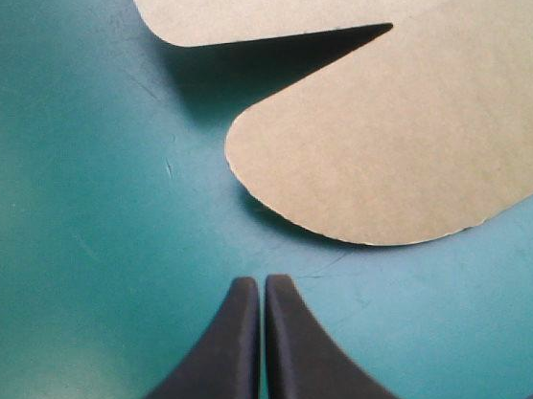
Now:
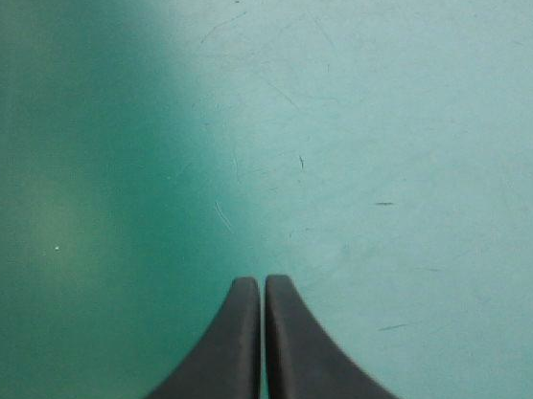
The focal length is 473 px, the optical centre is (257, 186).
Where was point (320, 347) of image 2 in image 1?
on the gripper
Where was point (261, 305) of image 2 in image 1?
on the gripper
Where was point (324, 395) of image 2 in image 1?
on the gripper
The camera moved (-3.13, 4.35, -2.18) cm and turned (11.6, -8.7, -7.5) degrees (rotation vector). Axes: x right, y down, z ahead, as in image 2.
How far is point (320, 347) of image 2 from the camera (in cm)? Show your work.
Same point in image 1: it moves with the camera, so can't triangulate
Estimated depth ≈ 8.3 cm
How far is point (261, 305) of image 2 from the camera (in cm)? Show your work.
Same point in image 1: it moves with the camera, so can't triangulate
Estimated depth ≈ 10.5 cm
